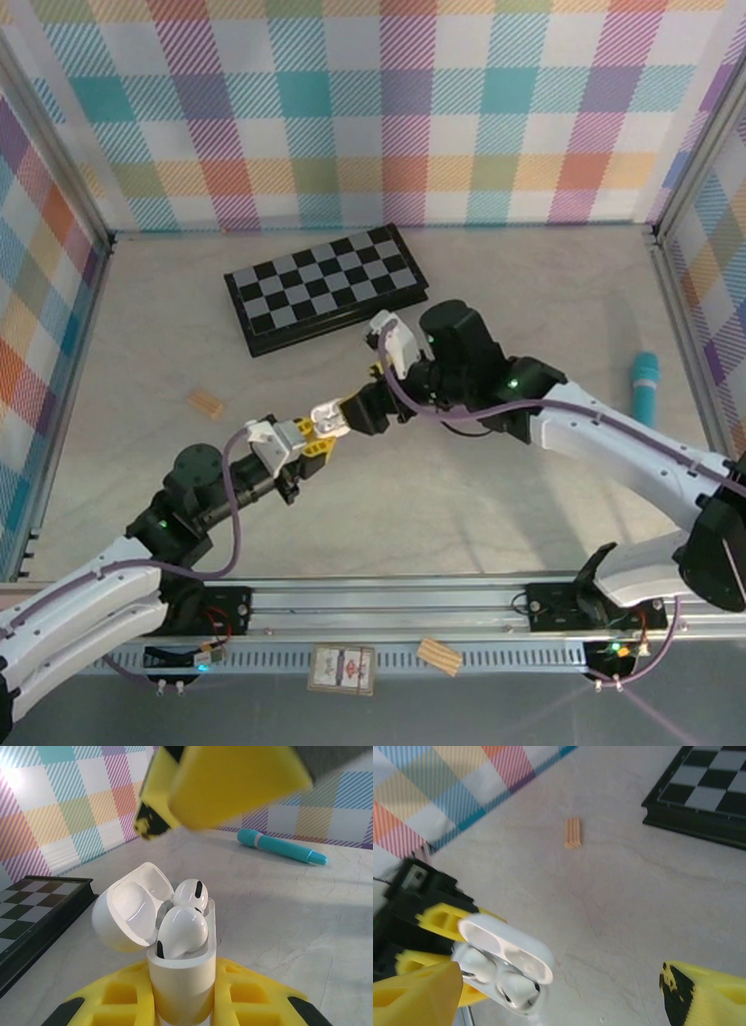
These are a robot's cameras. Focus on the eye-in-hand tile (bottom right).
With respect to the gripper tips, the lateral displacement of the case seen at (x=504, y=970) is 1.2in to the left.
